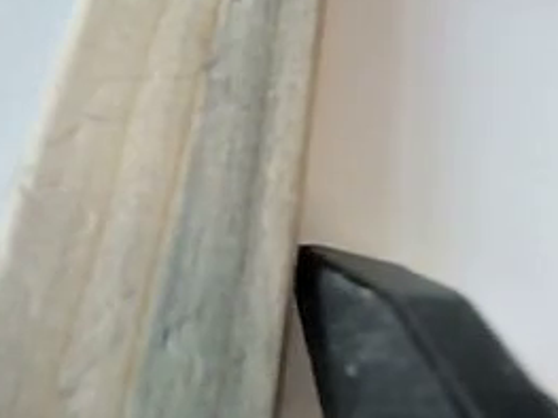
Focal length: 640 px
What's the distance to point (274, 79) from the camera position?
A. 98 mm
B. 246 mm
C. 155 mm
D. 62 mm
A.

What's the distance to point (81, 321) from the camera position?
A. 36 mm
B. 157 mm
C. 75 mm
C.

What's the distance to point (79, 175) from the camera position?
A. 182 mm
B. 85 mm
B.

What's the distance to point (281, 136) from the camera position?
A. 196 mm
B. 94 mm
B.

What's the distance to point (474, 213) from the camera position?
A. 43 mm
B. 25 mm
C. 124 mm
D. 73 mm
C.

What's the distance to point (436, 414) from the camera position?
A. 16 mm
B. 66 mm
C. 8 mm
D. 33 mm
B.

